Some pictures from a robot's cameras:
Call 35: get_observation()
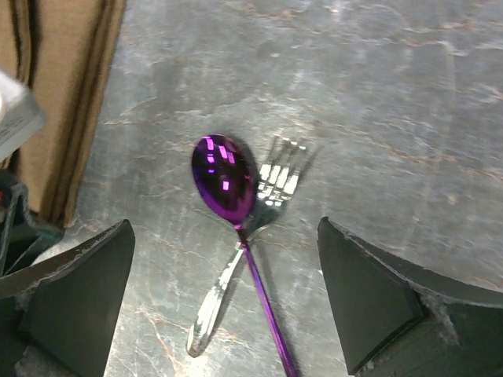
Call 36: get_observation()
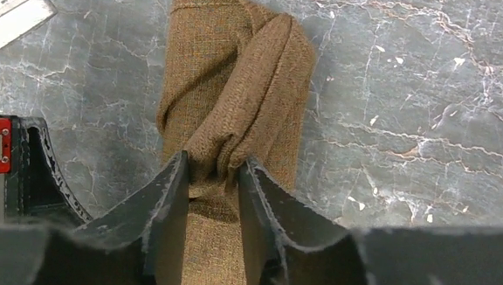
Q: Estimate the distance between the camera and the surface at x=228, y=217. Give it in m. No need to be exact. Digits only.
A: 0.19
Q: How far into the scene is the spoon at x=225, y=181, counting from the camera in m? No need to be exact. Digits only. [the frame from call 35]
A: 0.19
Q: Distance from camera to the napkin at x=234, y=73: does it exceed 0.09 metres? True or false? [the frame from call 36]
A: True.
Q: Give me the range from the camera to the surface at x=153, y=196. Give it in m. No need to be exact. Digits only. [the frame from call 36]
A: 0.10
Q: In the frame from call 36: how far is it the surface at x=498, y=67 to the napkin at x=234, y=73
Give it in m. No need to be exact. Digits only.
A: 0.12
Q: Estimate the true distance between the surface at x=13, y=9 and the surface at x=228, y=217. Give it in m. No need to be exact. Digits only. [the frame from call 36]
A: 0.13
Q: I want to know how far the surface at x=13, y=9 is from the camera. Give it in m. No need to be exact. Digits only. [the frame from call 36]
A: 0.13
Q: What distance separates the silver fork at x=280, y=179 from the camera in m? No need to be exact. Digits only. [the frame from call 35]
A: 0.20
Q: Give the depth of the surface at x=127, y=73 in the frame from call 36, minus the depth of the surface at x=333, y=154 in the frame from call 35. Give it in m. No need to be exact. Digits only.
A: 0.03
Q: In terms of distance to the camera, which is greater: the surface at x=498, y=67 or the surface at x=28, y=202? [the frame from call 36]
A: surface at x=498, y=67
